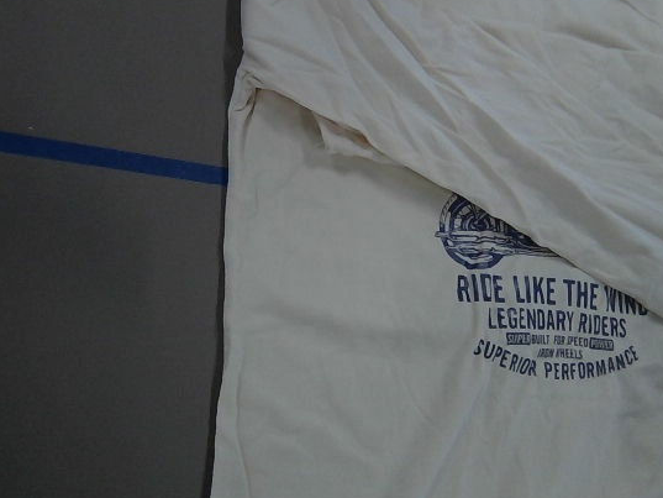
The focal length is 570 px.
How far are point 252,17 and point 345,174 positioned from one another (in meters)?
0.103

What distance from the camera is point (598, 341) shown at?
0.376 meters

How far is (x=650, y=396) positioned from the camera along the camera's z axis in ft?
1.262

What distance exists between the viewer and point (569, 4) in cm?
41.9

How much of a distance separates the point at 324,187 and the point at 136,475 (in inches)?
6.90

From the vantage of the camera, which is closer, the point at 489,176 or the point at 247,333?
the point at 247,333

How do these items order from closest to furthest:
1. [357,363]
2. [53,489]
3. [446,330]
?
1. [53,489]
2. [357,363]
3. [446,330]

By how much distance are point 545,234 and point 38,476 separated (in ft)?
1.018

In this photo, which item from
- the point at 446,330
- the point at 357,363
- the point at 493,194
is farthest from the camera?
the point at 493,194

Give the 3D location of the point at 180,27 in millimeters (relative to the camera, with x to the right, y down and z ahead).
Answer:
(-82, -121, 309)

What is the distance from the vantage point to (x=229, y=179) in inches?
12.04

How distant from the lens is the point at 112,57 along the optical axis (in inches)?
11.55

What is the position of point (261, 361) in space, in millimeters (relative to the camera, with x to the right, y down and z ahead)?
(-36, 58, 295)

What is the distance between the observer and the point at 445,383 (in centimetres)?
33.0

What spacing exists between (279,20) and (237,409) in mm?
217

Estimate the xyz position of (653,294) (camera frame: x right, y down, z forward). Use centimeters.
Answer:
(21.8, 3.1, 39.6)

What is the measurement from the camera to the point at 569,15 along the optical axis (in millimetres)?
417

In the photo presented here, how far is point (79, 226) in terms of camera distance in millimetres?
275

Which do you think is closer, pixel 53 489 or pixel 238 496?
pixel 53 489

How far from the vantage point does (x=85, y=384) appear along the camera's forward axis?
0.873ft

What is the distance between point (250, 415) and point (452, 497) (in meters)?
0.124

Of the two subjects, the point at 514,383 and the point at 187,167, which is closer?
the point at 187,167

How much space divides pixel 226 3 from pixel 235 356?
19.7cm
